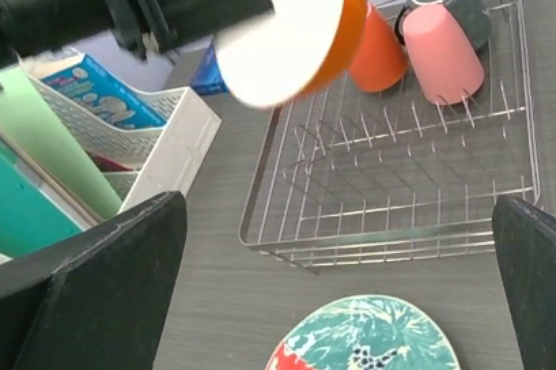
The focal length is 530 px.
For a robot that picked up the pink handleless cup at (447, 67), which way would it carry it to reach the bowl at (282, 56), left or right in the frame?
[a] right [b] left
[b] left

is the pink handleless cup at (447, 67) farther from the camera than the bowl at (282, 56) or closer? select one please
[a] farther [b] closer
[a] farther

